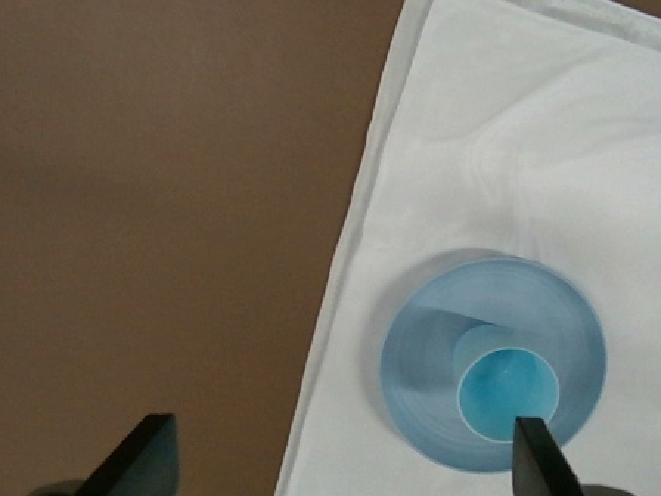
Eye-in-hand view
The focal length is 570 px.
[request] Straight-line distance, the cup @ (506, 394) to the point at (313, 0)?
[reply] ~35.4 cm.
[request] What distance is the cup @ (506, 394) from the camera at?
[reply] ~46.2 cm.
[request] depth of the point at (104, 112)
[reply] ~47.6 cm.
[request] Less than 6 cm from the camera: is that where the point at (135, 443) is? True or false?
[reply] False.
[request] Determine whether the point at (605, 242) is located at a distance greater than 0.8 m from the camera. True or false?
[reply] False.
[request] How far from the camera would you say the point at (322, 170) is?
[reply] ~47.6 cm.
